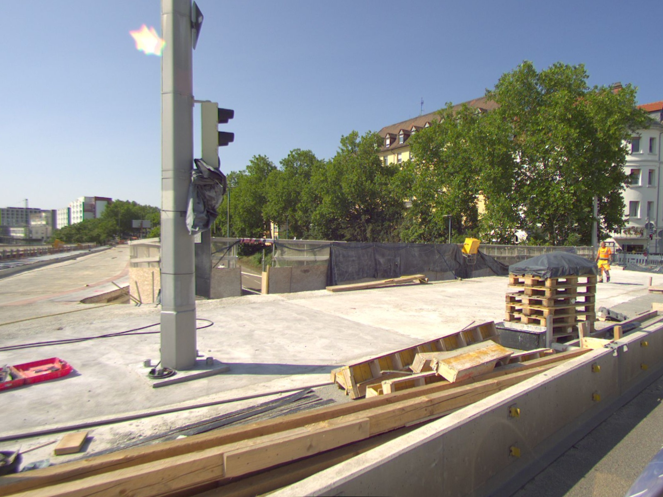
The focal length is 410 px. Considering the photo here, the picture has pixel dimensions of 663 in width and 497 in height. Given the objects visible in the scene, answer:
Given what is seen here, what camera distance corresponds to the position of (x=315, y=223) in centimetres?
5443

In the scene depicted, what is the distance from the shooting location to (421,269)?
54.0 feet

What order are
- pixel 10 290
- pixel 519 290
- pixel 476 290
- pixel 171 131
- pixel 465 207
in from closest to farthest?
pixel 171 131, pixel 519 290, pixel 476 290, pixel 10 290, pixel 465 207

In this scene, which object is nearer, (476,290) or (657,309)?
(657,309)

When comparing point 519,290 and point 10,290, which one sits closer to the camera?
point 519,290

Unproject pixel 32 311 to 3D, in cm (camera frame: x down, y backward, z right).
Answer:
(136, -948, -668)

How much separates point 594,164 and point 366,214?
2653cm

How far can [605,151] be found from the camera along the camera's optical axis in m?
29.5

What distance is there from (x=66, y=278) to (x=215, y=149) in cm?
1860

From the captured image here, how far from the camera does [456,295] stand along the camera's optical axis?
38.6 feet

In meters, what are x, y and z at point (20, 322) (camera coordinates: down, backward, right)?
(1.31, -7.81, -5.74)

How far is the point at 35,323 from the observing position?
759cm

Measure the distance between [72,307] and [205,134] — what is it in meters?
6.88

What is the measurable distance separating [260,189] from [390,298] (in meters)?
68.6

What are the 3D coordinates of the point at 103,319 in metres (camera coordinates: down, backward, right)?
(1.23, -7.51, -4.06)

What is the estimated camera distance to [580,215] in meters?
32.3

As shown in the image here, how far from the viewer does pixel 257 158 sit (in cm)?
7973

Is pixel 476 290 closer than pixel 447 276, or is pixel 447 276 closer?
pixel 476 290

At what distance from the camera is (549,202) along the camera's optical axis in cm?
3189

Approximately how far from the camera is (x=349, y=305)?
31.1 feet

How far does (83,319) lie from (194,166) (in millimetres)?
4411

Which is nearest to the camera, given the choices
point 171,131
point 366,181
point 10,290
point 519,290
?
point 171,131

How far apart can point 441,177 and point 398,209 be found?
436 inches
